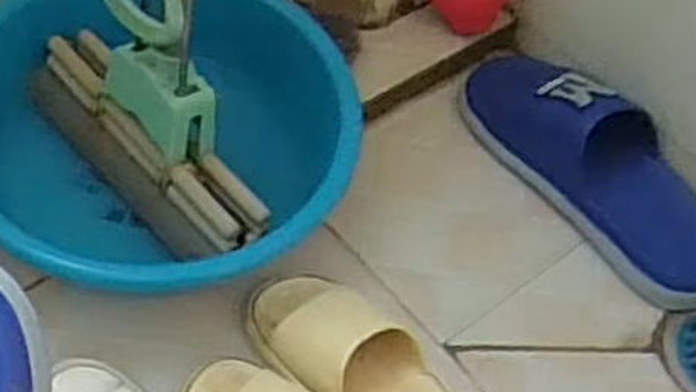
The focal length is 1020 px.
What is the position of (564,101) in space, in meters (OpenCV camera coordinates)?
(0.201, -0.088, 0.962)

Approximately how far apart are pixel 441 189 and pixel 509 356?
0.18 meters

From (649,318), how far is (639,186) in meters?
0.12

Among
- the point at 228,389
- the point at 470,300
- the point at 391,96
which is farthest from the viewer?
the point at 391,96

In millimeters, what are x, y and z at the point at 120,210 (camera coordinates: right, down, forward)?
(-203, 13, 901)

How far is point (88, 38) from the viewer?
3.081 feet

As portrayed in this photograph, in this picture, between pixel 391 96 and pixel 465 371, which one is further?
pixel 391 96

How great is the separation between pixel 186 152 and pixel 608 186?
0.40 meters

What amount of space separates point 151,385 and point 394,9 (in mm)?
482

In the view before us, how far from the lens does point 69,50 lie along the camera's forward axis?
92.7 cm

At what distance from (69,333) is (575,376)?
1.400ft

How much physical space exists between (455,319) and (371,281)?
8.2cm

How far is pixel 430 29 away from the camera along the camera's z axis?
3.478 ft

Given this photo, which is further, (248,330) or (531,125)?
(531,125)

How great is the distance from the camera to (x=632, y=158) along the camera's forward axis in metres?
0.96

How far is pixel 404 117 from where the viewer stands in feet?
3.30

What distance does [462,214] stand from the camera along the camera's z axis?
37.89 inches

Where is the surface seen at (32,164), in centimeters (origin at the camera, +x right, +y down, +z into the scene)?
(-28.3, -2.8, 90.0)

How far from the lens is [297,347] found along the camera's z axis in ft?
2.60

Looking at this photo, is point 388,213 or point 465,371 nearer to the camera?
point 465,371

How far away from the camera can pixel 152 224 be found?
878 millimetres

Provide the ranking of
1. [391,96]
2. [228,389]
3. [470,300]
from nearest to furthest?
[228,389] → [470,300] → [391,96]

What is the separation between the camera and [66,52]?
0.93m
